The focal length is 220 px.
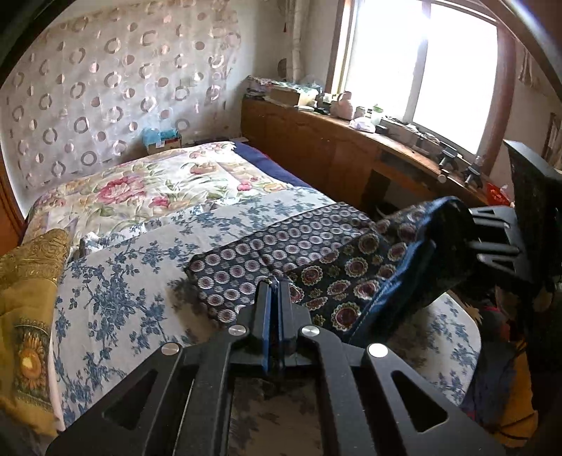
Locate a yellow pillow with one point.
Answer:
(28, 281)

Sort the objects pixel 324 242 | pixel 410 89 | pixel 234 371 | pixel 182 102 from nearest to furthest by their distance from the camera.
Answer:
pixel 234 371 → pixel 324 242 → pixel 410 89 → pixel 182 102

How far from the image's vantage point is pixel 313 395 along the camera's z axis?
0.16m

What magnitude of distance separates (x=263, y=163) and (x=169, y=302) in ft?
3.35

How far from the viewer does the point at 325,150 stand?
1.39 metres

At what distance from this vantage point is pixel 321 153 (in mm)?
1421

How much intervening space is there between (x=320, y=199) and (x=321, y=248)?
0.17 metres

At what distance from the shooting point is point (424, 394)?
3.8cm

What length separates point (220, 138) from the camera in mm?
1894

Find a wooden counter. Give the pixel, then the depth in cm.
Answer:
(351,147), 123.2 cm

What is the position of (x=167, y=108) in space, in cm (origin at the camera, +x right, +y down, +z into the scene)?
(-90.4, -107.5, 143.7)

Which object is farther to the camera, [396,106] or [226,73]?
[226,73]

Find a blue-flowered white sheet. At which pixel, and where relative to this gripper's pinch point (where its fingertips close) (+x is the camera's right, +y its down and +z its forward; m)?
[116, 288], offset (-0.191, 0.028, 0.075)

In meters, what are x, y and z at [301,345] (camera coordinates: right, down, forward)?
(0.010, 0.040, 0.071)

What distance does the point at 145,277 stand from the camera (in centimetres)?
22.6

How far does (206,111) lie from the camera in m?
1.66

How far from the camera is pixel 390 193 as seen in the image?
1360 mm

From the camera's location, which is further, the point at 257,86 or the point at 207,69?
the point at 257,86

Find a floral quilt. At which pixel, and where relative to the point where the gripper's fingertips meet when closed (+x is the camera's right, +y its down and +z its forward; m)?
(148, 186), offset (-0.565, -0.257, 0.702)

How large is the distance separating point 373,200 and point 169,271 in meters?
1.45

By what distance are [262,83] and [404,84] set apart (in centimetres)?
119.4
